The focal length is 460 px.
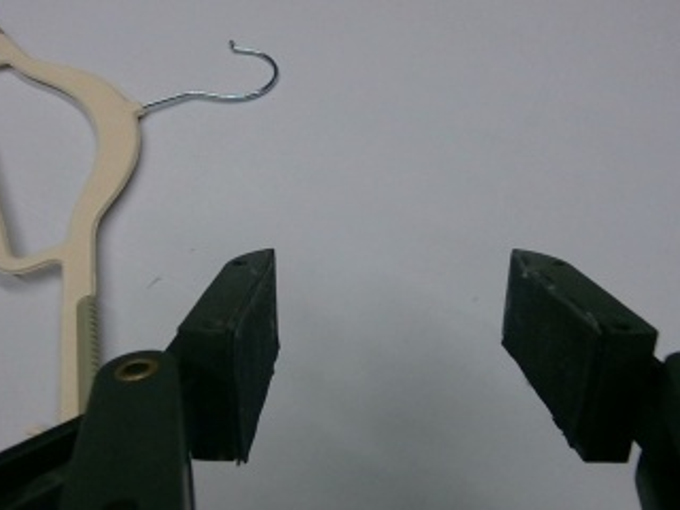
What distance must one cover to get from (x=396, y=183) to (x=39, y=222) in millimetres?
157

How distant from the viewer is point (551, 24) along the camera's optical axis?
1.021 feet

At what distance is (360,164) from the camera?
8.82 inches

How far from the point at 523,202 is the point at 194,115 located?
171 mm

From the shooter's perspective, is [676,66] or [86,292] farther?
[676,66]

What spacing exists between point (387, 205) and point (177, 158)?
4.07 inches

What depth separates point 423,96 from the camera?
25.7 cm

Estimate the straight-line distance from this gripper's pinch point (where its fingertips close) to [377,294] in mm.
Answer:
71

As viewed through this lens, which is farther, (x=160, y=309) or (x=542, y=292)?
(x=160, y=309)

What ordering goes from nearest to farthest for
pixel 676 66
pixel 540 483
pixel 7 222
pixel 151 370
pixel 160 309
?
pixel 151 370 → pixel 540 483 → pixel 160 309 → pixel 7 222 → pixel 676 66

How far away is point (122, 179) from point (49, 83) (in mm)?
93

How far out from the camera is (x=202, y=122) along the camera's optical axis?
24.0cm

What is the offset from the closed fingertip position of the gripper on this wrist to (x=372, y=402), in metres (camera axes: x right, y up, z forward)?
(0.000, -0.044, 0.045)

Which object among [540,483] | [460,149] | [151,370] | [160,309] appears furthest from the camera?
[460,149]

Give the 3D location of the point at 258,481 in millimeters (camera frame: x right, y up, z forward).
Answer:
(-25, -70, 143)

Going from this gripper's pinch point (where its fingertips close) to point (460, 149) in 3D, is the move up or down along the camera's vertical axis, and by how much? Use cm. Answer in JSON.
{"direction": "up", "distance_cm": 6.0}

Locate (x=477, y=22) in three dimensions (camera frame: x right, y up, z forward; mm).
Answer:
(93, 158, 309)

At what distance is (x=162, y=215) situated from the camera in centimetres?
20.3

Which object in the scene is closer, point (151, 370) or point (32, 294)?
point (151, 370)

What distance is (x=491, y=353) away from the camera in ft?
0.554

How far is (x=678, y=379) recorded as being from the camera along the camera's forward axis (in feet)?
0.203

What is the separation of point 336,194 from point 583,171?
0.124 m

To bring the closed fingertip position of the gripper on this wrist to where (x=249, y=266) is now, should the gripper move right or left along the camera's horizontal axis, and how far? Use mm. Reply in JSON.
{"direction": "left", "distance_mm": 30}

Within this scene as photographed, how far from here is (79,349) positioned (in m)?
0.165

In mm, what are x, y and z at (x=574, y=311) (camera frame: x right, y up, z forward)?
(38, -9, 74)

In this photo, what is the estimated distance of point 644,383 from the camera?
68 mm

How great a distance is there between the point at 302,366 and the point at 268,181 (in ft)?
0.301
